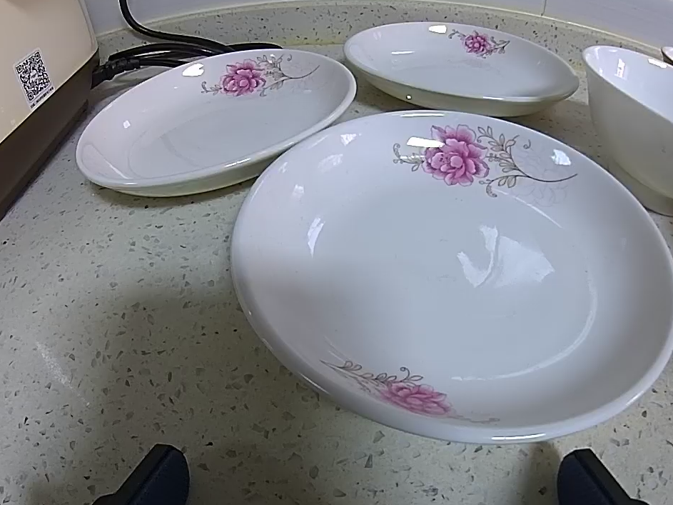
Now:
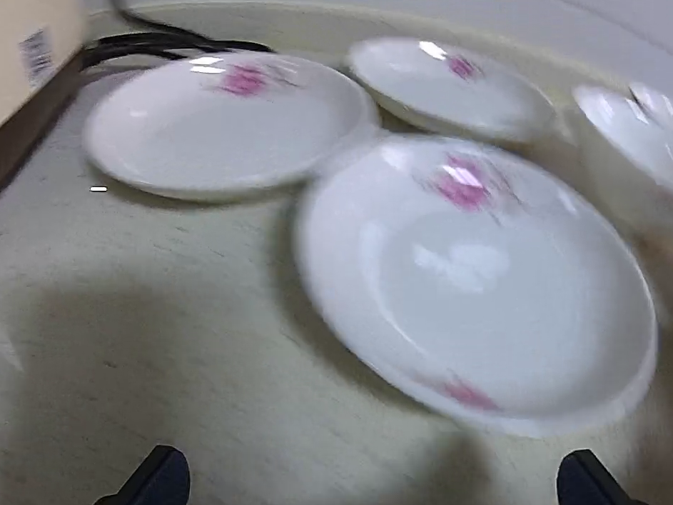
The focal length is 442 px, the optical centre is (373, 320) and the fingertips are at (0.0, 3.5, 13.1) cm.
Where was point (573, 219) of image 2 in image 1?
[581, 186]
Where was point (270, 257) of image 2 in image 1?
[229, 247]
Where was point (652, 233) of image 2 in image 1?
out of view
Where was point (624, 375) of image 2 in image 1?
[639, 366]
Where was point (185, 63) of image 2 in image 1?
[181, 69]
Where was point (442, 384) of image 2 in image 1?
[388, 386]
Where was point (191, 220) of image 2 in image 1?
[167, 215]
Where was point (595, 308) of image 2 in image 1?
[606, 291]
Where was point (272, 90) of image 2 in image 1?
[263, 84]
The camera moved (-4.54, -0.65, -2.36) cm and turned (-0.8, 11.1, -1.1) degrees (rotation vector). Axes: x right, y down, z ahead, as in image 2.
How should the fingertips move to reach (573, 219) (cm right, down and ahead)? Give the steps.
In image 1: (581, 186)
Lens distortion: large, but it has little effect on this depth
Corrected for the turn = (581, 186) rotated by (0.8, -11.1, 1.1) degrees = (487, 192)
Shift in x = 487 − 573 = -86 px
Pixels from centre = 487 − 373 = 114 px
Depth = (focal length × move right − pixels from centre × move ahead) / shift = (442 × (-4.54) − 114 × (-2.36)) / (-86) = (-2006.68 − (-269.04)) / (-86) = -1737.64 / (-86) = 20.2 cm
Right of the camera ≈ 10.1 cm
Down from the camera ≈ -5.1 cm
From the fingertips = (right, down, depth) − fingertips = (10.1, -5.1, 20.2) − (0.0, 3.5, 13.1) = (10.1, -8.6, 7.1) cm
Between the fingers? no
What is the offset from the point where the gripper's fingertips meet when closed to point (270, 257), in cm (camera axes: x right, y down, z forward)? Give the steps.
In image 1: (229, 247)
Lens distortion: small
Corrected for the turn = (229, 247) rotated by (0.8, -11.1, 1.1) degrees = (128, 230)
Shift in x = 128 − 270 = -142 px
Pixels from centre = 128 − 373 = -245 px
Depth = (focal length × move right − pixels from centre × move ahead) / shift = (442 × (-4.54) − (-245) × (-2.36)) / (-142) = (-2006.68 − 578.2) / (-142) = -2584.88 / (-142) = 18.2 cm
Right of the camera ≈ -4.4 cm
Down from the camera ≈ -2.7 cm
From the fingertips = (right, down, depth) − fingertips = (-4.4, -2.7, 18.2) − (0.0, 3.5, 13.1) = (-4.4, -6.2, 5.1) cm
Between the fingers? no
